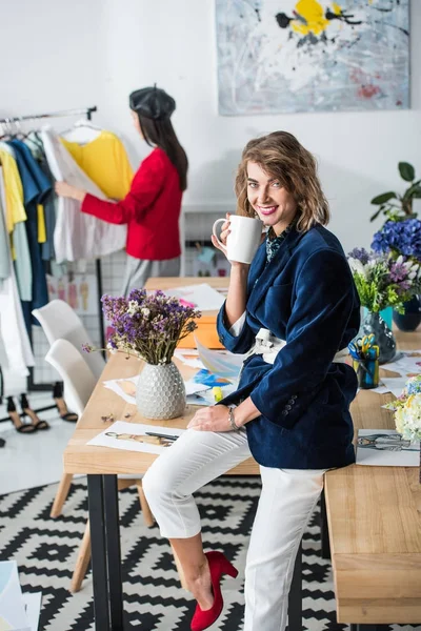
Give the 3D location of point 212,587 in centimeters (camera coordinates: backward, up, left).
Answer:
(-213, -64, 0)

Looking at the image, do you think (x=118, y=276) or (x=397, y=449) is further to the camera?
(x=118, y=276)

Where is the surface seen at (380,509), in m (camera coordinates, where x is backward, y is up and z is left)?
(-1.80, -0.39, -0.34)

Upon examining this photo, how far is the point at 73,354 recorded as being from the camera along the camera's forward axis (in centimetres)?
294

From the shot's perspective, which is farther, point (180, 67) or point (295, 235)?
point (180, 67)

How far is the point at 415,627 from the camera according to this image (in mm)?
2598

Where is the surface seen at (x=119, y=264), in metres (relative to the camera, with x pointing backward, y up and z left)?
(-4.80, 0.27, 0.49)

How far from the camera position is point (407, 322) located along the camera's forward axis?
318 centimetres

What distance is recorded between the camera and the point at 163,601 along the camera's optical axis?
9.11 ft

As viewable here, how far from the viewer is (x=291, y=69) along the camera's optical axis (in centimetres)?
466

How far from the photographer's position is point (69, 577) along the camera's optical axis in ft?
9.63

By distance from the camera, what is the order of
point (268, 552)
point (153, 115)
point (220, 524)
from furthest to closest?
1. point (153, 115)
2. point (220, 524)
3. point (268, 552)

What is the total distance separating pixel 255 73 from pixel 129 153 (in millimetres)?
779

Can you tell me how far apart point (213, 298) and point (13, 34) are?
2085 mm

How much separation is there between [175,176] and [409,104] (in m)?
1.37

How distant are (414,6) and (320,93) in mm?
630

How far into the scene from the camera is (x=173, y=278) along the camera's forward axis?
4.02 m

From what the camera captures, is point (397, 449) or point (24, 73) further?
point (24, 73)

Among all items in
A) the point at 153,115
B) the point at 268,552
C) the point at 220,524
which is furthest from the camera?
the point at 153,115

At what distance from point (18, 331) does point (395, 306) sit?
2.07 m

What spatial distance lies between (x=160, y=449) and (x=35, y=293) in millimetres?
2293

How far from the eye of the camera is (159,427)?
7.44ft

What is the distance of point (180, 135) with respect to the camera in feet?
15.6
